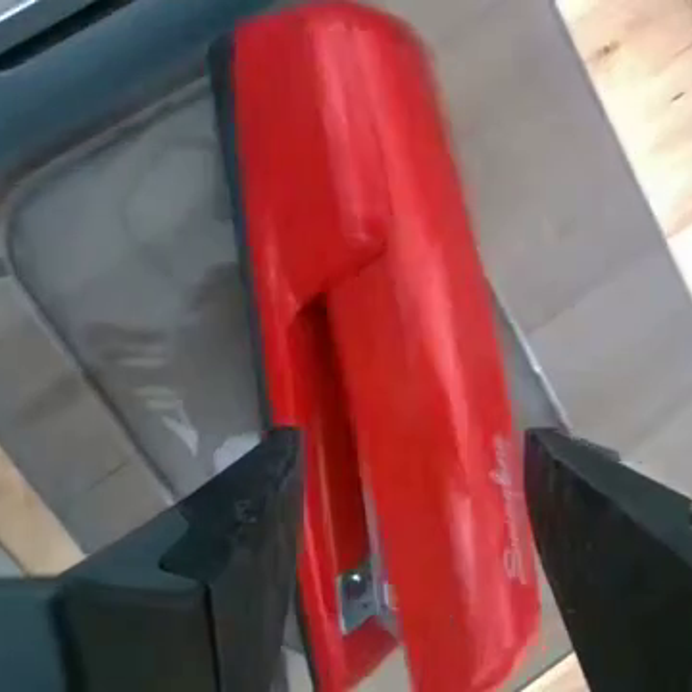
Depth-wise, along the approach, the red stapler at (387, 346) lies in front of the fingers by 36 mm.
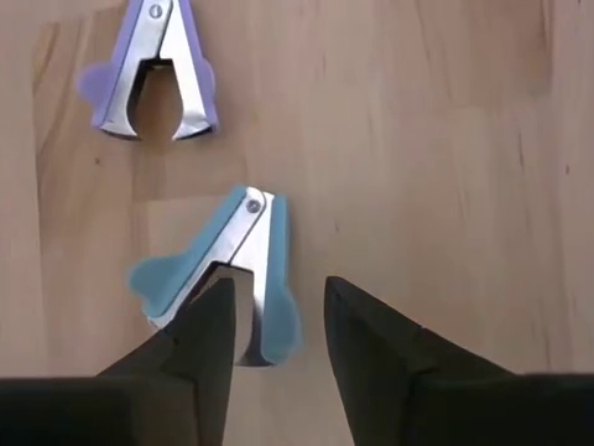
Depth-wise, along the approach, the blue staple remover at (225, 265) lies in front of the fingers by 20 mm.
